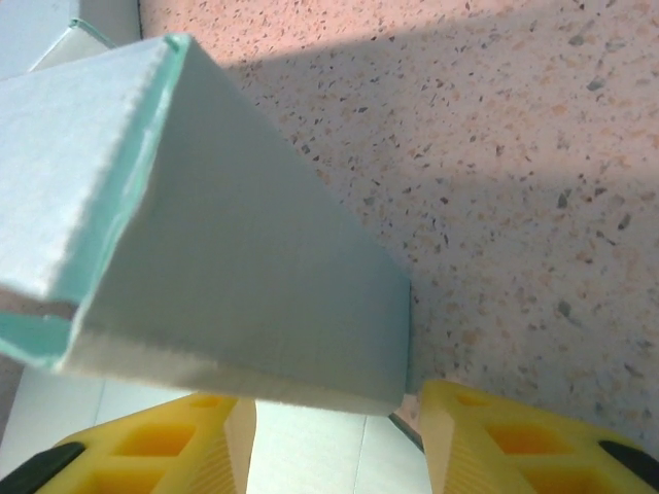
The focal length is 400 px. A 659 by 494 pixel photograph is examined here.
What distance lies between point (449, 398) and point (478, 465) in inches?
0.78

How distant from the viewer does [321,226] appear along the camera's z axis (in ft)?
0.271

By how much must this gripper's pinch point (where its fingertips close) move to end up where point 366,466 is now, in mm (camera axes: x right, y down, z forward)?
(10, 34, 34)

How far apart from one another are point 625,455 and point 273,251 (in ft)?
0.203

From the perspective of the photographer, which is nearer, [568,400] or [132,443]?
[132,443]

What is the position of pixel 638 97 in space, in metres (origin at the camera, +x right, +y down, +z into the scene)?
(0.087, -0.044, 0.113)

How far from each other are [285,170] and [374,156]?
0.282 feet

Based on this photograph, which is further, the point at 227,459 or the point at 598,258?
the point at 598,258

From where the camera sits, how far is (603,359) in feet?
0.340

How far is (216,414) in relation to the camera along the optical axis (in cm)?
7.3

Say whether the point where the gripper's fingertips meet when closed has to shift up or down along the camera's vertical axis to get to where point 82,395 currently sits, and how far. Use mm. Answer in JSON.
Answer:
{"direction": "down", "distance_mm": 39}

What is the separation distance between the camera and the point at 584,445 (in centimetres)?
6.1

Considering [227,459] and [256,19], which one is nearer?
[227,459]

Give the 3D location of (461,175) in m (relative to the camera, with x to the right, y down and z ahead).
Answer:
(0.043, -0.025, 0.134)

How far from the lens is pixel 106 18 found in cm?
23.2

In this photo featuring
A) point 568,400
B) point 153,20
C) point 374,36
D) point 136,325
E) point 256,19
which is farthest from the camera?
point 153,20

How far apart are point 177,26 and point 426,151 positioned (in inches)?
7.43

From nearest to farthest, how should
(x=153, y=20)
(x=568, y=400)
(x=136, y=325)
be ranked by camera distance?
(x=136, y=325) → (x=568, y=400) → (x=153, y=20)

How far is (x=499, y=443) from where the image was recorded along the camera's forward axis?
0.233 ft

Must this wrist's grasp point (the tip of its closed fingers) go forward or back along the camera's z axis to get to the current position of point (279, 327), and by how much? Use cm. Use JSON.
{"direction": "back", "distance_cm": 2.5}

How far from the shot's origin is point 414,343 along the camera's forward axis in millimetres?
129

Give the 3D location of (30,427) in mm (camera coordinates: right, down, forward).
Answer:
(-167, 98, 221)

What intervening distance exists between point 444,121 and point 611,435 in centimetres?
10.7

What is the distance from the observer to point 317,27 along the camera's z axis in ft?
0.598

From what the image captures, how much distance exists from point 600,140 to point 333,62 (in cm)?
10.8

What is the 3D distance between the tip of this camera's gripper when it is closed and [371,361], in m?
0.015

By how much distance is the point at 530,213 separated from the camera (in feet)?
0.395
